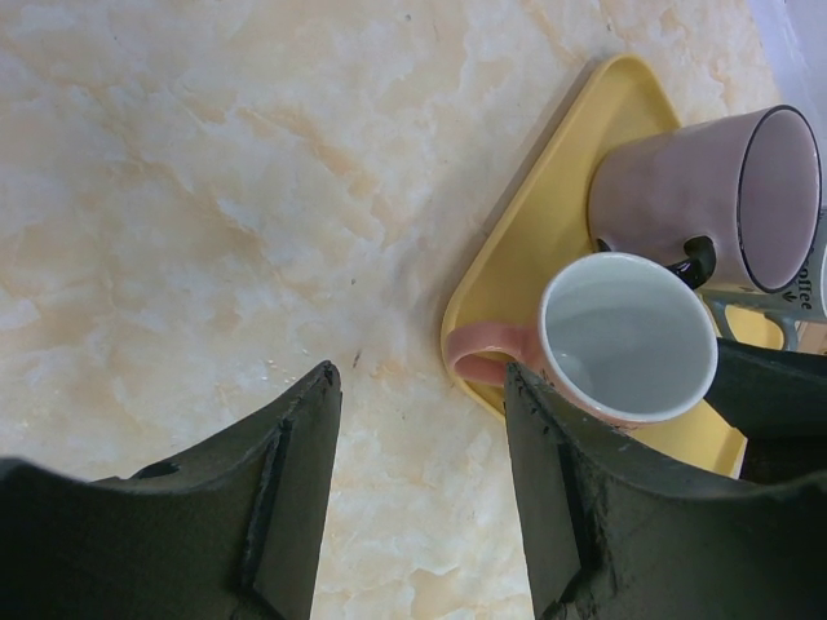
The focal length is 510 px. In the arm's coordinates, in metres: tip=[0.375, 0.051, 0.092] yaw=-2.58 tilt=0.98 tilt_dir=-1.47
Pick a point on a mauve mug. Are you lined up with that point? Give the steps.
Mauve mug: pixel (716, 199)
Spot straight below the gripper: (326, 352)
Offset right in the image: about 0.151 m
Offset up in the image: about 0.066 m
Image right, in the arm's axes = (cos(yaw), sin(yaw)) = (cos(-2.58), sin(-2.58)) = (-0.846, -0.533)
Image up, in the arm's axes = (-sin(yaw), cos(yaw)) = (0.533, -0.846)
Move = offset right * image right + offset up * image up = 0.151 * (-0.846, -0.533) + 0.066 * (0.533, -0.846) = (-0.093, -0.136) m
New position = tip + move = (0.375, 0.051) + (-0.093, -0.136) = (0.282, -0.085) m
Distance to move = sqrt((-0.093)^2 + (-0.136)^2) = 0.165 m
Lined up (within 0.02 m)? 0.165 >= 0.02, so no
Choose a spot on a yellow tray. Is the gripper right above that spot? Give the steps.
Yellow tray: pixel (622, 106)
Spot straight below the gripper: (326, 352)
Offset right in the image: about 0.184 m
Offset up in the image: about 0.136 m
Image right, in the arm's axes = (cos(yaw), sin(yaw)) = (cos(-2.58), sin(-2.58)) = (-0.846, -0.533)
Image up, in the arm's axes = (-sin(yaw), cos(yaw)) = (0.533, -0.846)
Move = offset right * image right + offset up * image up = 0.184 * (-0.846, -0.533) + 0.136 * (0.533, -0.846) = (-0.083, -0.213) m
New position = tip + move = (0.375, 0.051) + (-0.083, -0.213) = (0.292, -0.162) m
Distance to move = sqrt((-0.083)^2 + (-0.213)^2) = 0.229 m
Lined up (within 0.02 m)? 0.229 >= 0.02, so no
